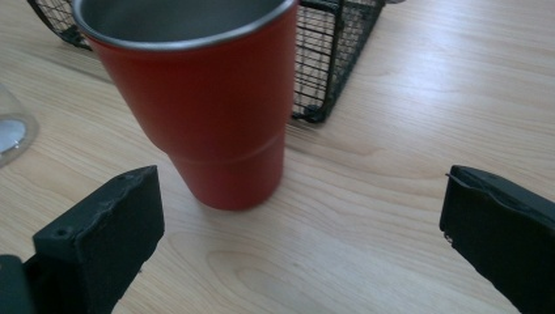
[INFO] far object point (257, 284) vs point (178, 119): Point (257, 284)
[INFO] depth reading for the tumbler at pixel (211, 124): 11.5 cm
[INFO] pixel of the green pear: No green pear in this image
